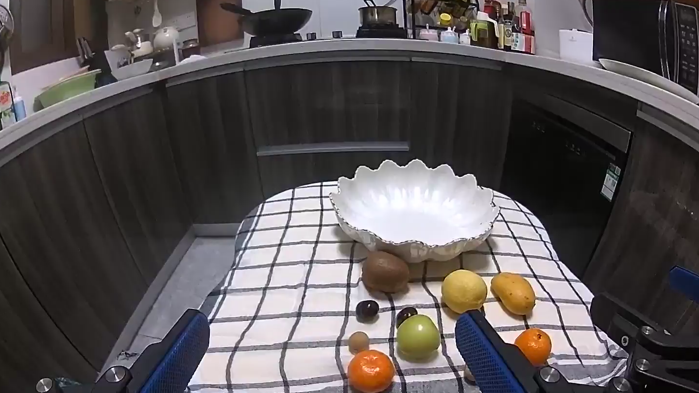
Query: Horizontal centring check: should the mango move left or right, with the camera held still?
(A) right
(B) left
Result: B
Query: To bring the mango to the kiwi, is the motion to the right or to the left in the image?
(A) left
(B) right
Result: A
Query: Does the kiwi measure less than 96 mm in width?
(A) Yes
(B) No
Result: A
